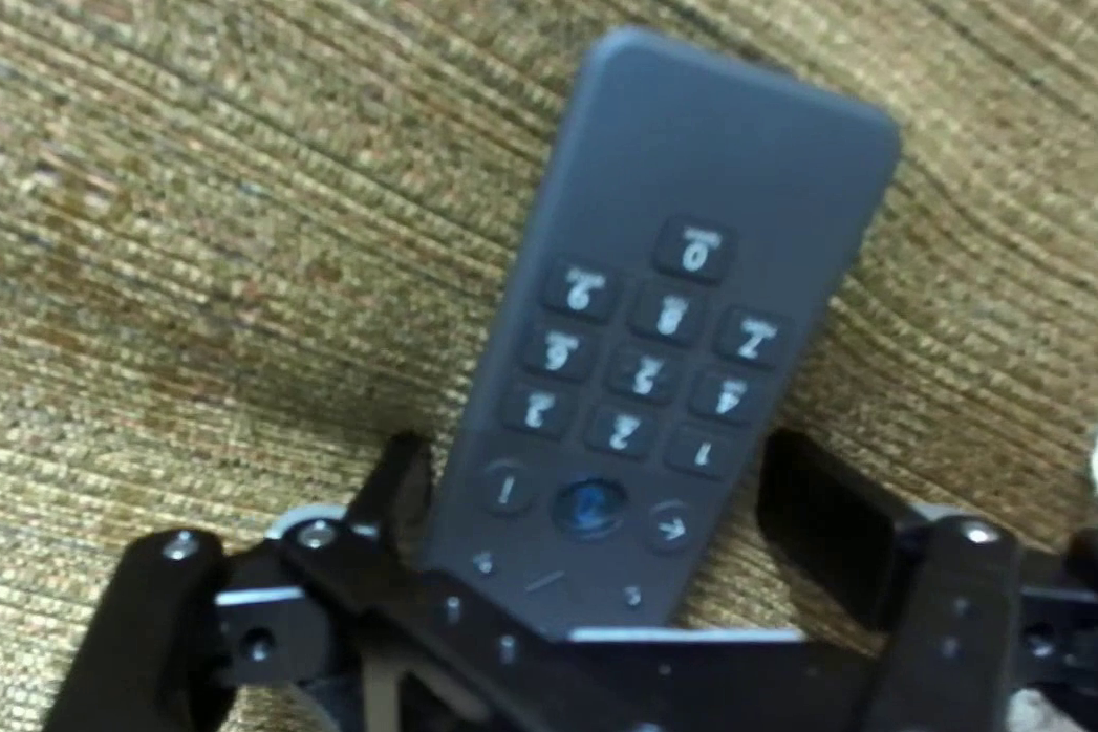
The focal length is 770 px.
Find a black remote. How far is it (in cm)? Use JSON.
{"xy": [659, 346], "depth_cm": 11.7}
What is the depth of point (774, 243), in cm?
11.2
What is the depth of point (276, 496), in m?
0.134
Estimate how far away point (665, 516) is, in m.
0.132
